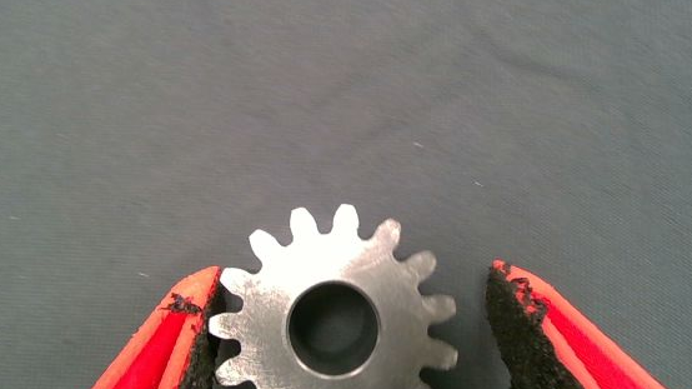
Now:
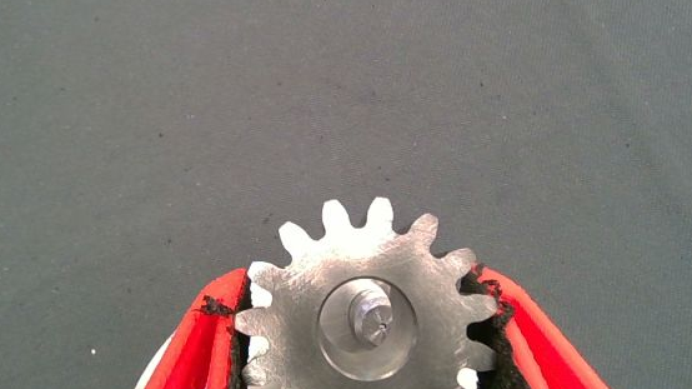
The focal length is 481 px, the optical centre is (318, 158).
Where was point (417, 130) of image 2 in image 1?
out of view
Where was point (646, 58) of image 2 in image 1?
out of view
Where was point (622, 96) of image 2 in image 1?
out of view
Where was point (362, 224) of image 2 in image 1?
on the gripper
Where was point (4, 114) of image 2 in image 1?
out of view
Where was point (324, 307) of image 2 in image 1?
moved
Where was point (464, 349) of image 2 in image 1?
moved
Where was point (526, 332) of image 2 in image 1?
on the gripper
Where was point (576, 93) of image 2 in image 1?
out of view
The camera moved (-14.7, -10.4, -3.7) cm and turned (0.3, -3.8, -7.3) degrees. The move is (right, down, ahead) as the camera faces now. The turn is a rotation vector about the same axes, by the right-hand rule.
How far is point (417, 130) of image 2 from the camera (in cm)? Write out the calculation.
Match in image 1: out of view, so can't triangulate
Estimated depth ≈ 16.1 cm
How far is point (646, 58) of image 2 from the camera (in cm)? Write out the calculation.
Match in image 1: out of view, so can't triangulate
Estimated depth ≈ 16.3 cm
